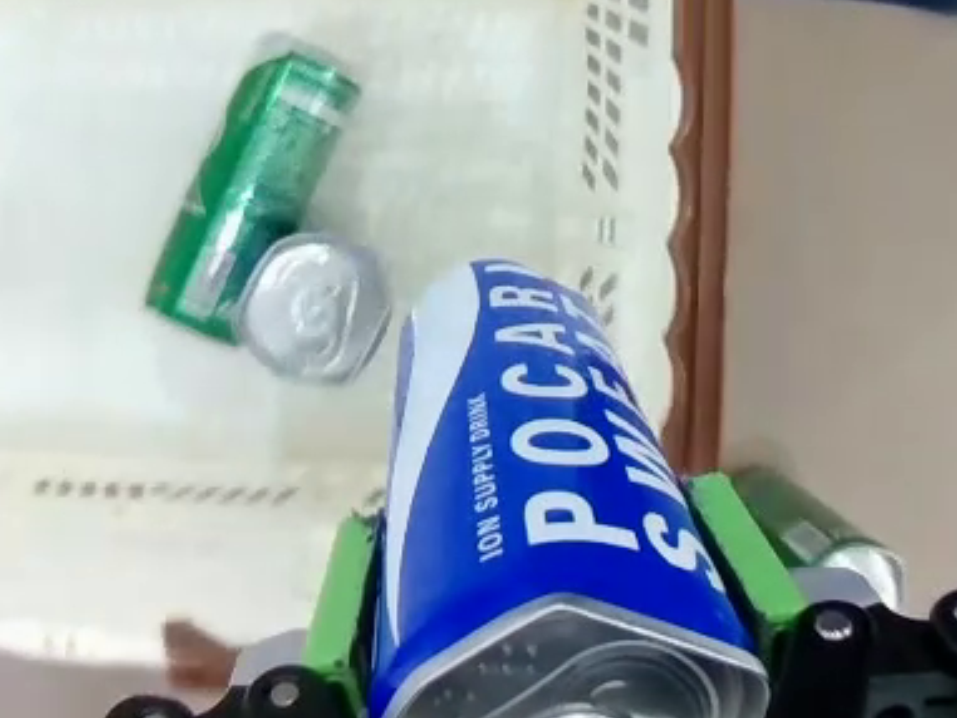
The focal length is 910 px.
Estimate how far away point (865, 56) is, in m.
0.45
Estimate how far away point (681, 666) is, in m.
0.10
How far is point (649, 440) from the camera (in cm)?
13.9
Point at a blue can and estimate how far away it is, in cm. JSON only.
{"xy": [533, 576], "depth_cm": 9.9}
